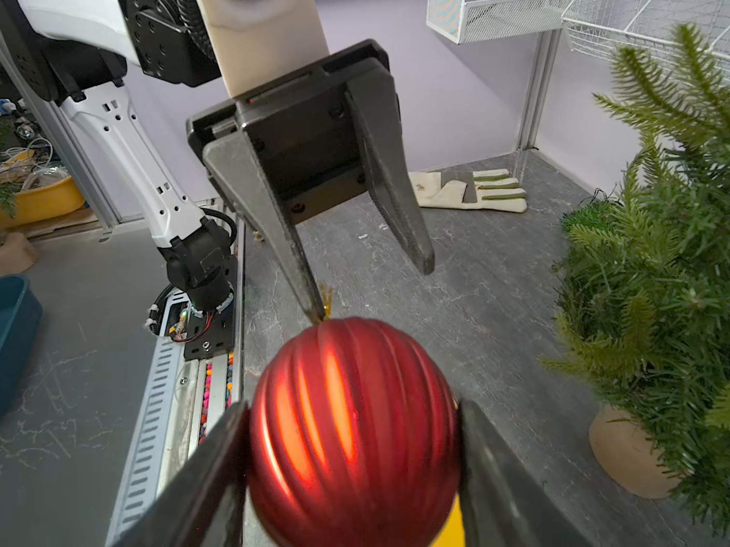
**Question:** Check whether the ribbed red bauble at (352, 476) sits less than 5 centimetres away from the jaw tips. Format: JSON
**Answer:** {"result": true}

